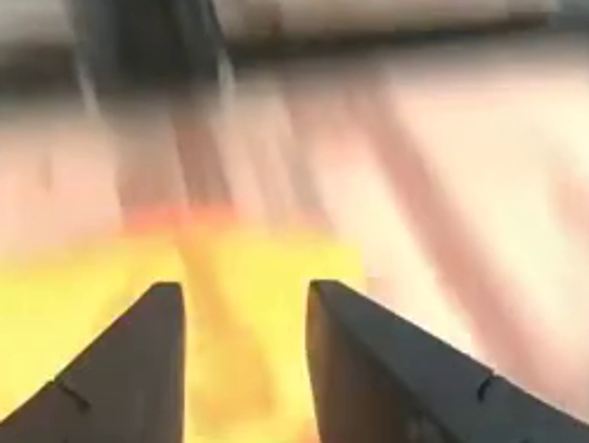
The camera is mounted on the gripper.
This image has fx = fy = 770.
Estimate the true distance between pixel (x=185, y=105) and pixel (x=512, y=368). approx. 0.299 m
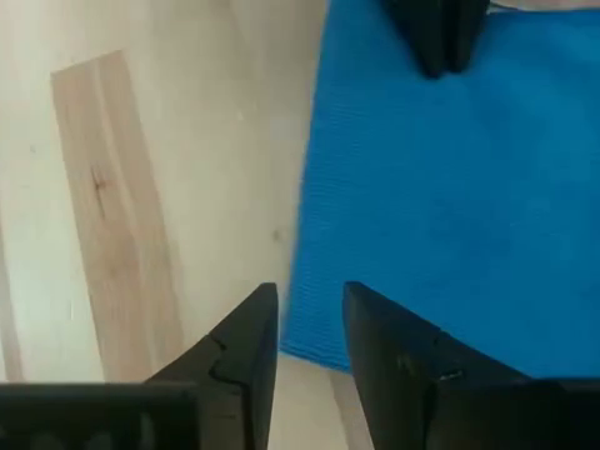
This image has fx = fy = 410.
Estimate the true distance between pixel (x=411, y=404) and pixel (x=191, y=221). approx. 0.119 m
